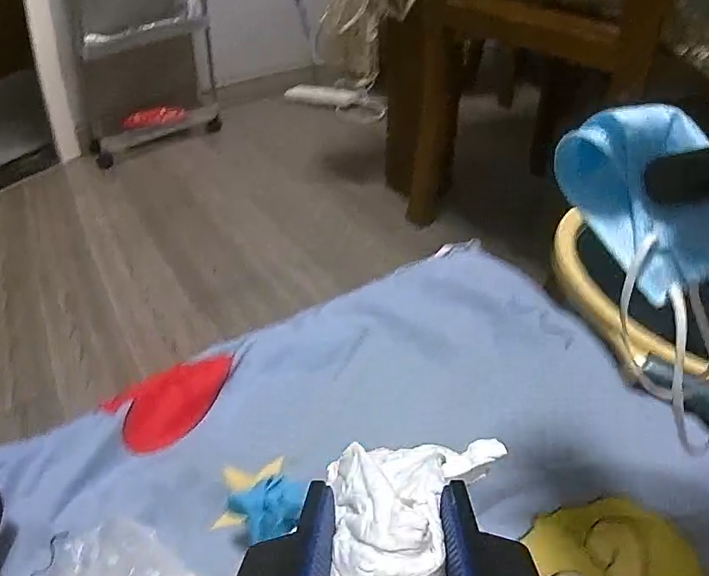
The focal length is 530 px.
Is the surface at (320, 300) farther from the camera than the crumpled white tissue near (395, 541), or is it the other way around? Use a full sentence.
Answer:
Of the surface at (320, 300) and the crumpled white tissue near (395, 541), the camera is farther from the surface at (320, 300).
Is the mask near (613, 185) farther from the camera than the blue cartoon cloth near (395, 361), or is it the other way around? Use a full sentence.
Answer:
Of the mask near (613, 185) and the blue cartoon cloth near (395, 361), the camera is farther from the blue cartoon cloth.
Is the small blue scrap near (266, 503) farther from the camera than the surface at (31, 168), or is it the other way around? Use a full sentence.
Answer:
Of the small blue scrap near (266, 503) and the surface at (31, 168), the camera is farther from the surface at (31, 168).
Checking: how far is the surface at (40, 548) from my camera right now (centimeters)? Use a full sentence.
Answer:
In this image, the depth of the surface at (40, 548) is roughly 23.2 cm.
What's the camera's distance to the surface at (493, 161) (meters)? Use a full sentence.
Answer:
The z-distance from the camera to the surface at (493, 161) is 1.164 m.
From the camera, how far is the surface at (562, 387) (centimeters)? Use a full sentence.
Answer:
Relative to the camera, the surface at (562, 387) sits at a depth of 31.8 cm.
